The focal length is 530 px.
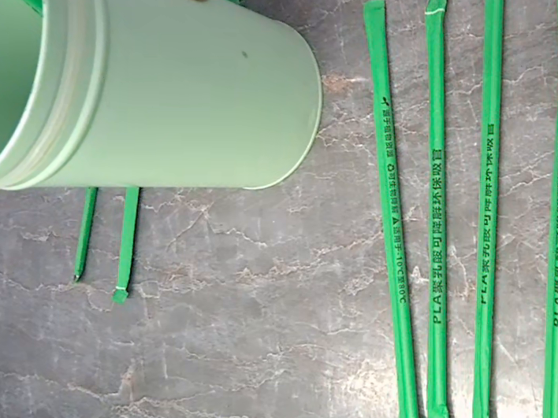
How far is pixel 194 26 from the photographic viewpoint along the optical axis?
0.275 m

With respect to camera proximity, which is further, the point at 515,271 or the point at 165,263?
the point at 165,263

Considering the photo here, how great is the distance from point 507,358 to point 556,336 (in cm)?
3.0

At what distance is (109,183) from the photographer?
287mm

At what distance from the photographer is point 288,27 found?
13.73 inches

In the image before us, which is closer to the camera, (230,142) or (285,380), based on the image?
(230,142)

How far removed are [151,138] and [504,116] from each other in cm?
17.0

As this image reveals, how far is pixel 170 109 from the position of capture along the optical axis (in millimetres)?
268

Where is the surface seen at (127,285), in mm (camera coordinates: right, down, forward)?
(-100, 50, 451)

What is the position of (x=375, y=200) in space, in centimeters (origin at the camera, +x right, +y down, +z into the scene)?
(5.7, -0.5, 31.5)

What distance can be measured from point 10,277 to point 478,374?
0.420 m

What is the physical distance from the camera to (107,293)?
0.471m

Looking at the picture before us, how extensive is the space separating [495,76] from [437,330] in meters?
0.133

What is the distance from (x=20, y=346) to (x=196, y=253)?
0.207m

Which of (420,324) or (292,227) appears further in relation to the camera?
(292,227)

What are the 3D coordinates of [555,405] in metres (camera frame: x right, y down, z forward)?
(0.134, 0.093, 0.243)

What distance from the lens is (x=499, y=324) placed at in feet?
0.869

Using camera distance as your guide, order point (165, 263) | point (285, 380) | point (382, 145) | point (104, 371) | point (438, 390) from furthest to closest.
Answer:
1. point (104, 371)
2. point (165, 263)
3. point (285, 380)
4. point (382, 145)
5. point (438, 390)

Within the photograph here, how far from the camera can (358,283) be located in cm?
32.3

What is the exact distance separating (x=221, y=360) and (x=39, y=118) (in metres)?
0.210

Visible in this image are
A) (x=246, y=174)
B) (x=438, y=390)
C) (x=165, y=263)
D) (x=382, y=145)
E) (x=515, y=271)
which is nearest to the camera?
(x=515, y=271)

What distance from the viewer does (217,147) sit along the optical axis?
0.986 ft

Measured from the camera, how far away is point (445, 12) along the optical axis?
0.282 m
